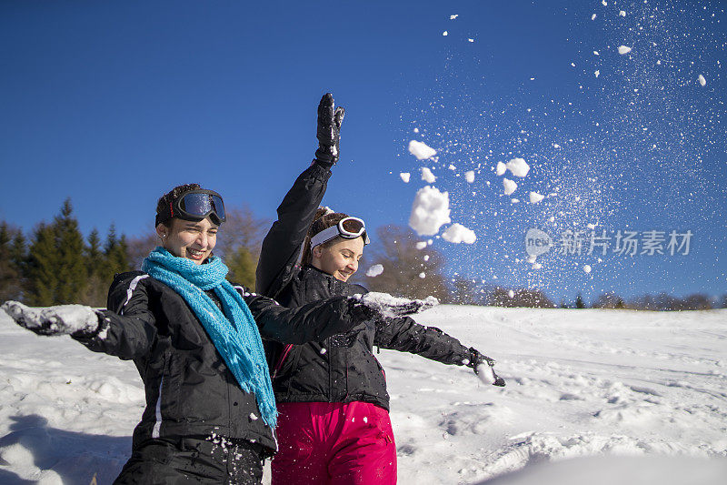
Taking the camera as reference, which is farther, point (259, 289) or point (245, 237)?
point (245, 237)

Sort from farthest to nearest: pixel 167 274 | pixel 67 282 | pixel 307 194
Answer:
pixel 67 282, pixel 307 194, pixel 167 274

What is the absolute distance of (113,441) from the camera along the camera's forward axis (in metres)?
3.07

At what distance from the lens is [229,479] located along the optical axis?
1.72 metres

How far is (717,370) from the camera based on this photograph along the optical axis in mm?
7008

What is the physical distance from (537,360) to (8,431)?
6.50 m

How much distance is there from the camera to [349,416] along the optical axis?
2.10 m

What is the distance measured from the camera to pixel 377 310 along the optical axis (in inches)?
64.6

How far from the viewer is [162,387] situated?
1696 millimetres

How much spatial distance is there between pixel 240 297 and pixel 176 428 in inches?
23.7

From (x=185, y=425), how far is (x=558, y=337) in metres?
10.6

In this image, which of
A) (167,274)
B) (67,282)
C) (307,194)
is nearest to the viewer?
(167,274)

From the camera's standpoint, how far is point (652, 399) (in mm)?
4820

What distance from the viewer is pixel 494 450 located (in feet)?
10.3

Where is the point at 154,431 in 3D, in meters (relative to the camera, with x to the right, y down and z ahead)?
(-0.68, 0.62, 1.64)

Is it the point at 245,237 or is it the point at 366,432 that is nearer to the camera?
the point at 366,432

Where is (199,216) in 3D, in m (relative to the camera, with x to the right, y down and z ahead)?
(-0.72, -0.12, 2.19)

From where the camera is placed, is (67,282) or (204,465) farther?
(67,282)

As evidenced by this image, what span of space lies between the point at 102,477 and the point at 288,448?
1.17 m

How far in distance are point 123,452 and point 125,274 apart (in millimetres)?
1527

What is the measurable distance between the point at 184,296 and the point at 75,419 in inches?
83.6

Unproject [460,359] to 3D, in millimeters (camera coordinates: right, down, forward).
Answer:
(505, 612, 2613)

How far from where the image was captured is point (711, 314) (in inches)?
591
